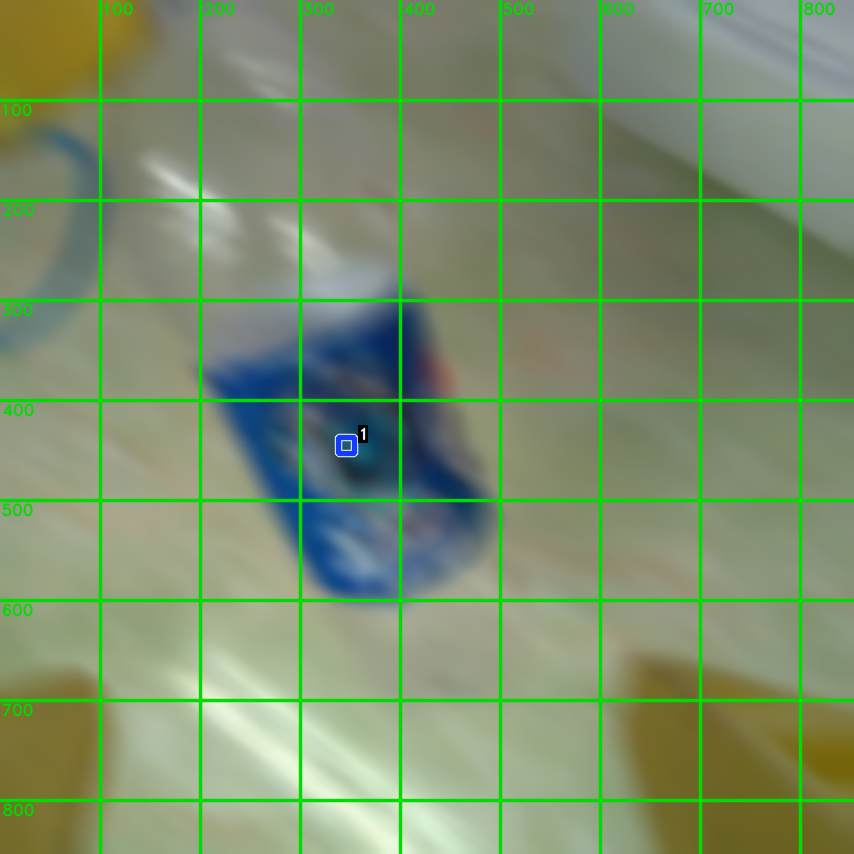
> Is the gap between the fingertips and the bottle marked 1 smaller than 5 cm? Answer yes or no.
no
